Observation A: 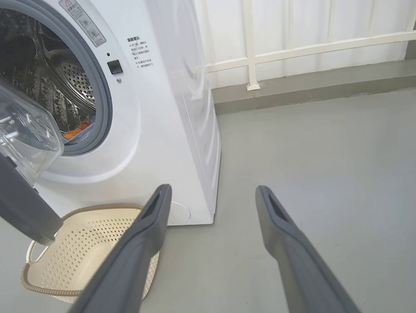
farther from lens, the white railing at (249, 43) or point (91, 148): the white railing at (249, 43)
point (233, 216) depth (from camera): 22.7 inches
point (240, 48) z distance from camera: 40.6 inches
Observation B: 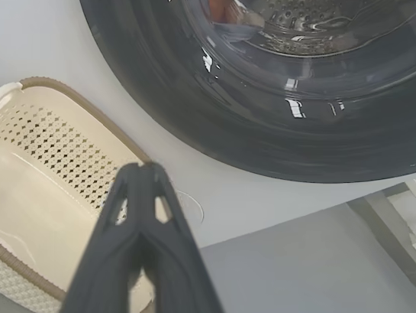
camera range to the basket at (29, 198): 18.7 inches
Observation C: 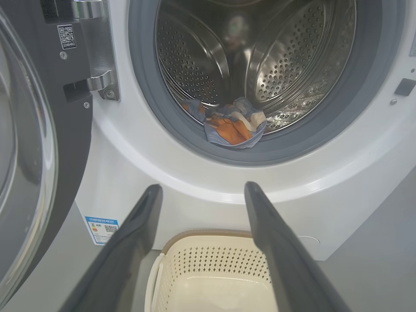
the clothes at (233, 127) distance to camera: 14.4 inches
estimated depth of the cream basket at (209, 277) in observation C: 18.4 inches
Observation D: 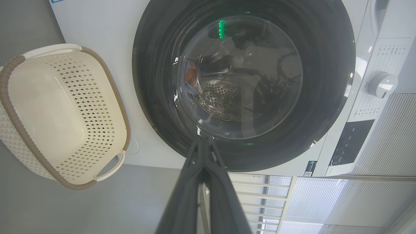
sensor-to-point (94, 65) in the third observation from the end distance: 17.2 inches
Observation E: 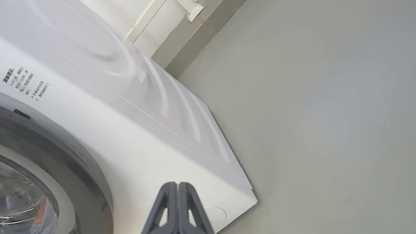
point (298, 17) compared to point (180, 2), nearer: point (298, 17)
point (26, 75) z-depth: 11.7 inches
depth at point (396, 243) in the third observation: 23.4 inches
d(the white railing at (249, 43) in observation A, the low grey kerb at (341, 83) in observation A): 18.3 inches
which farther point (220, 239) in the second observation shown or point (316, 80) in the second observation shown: point (220, 239) in the second observation shown
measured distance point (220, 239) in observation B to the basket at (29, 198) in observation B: 11.9 inches
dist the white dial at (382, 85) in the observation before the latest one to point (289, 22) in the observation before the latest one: 8.5 inches
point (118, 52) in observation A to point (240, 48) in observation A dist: 32.6 inches
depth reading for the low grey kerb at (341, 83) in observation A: 38.1 inches
